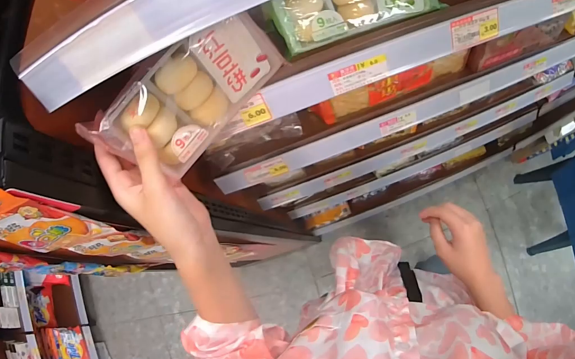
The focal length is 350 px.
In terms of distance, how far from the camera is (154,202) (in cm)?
26.1

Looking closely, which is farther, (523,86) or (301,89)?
(523,86)

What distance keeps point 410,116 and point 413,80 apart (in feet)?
0.215

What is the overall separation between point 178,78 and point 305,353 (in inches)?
10.66

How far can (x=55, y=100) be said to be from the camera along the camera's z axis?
216mm

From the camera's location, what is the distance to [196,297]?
31.7 cm

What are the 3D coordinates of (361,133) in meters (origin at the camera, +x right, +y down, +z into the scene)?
(0.116, -0.070, 0.528)

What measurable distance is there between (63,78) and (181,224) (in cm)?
14.8

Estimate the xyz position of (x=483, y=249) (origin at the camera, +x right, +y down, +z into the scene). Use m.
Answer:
(0.271, 0.103, 0.415)

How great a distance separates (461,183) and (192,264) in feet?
4.551

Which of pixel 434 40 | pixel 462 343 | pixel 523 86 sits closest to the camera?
pixel 462 343

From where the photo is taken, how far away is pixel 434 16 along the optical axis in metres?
0.299

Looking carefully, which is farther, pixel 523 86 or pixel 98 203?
pixel 523 86

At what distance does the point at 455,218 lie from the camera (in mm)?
413

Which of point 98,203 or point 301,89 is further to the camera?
point 301,89

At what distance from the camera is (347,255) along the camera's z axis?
58.6 centimetres

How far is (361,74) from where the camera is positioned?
1.112 ft

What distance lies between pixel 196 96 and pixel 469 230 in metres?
0.368

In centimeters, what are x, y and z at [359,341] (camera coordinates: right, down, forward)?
(6.5, 14.6, 28.1)

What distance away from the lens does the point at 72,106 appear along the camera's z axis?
0.771 ft

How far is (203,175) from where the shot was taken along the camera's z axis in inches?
23.70

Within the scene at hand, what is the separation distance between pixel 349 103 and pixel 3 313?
1754mm

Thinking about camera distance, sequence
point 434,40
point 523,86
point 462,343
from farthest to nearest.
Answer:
point 523,86 > point 434,40 > point 462,343
